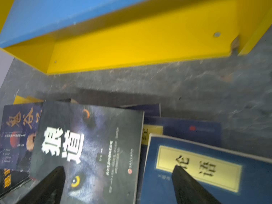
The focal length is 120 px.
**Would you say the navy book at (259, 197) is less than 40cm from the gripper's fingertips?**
yep

